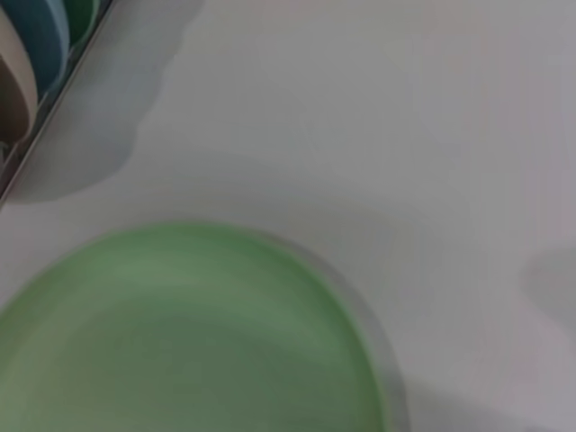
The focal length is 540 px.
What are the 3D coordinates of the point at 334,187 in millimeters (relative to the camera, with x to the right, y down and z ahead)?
(21, -15, 279)

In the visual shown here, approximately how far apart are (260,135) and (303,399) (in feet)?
0.457

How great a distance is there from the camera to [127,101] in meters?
0.319

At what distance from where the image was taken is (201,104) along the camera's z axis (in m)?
0.311

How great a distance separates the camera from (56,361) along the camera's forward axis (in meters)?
0.262

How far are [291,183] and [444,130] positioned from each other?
0.084m

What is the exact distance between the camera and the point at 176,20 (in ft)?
1.109

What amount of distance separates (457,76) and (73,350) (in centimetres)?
24.1

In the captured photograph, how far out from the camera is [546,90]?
284 millimetres

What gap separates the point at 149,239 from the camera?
0.874ft

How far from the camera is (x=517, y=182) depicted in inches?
10.49

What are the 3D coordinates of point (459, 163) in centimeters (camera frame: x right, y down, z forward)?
(8.3, -2.7, 27.5)

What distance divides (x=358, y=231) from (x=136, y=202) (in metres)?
0.119

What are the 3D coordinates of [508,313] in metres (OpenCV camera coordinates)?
(0.095, 0.043, 0.243)

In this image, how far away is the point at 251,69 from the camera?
31.5cm

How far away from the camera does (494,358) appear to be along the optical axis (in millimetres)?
236

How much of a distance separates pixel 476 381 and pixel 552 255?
0.068m
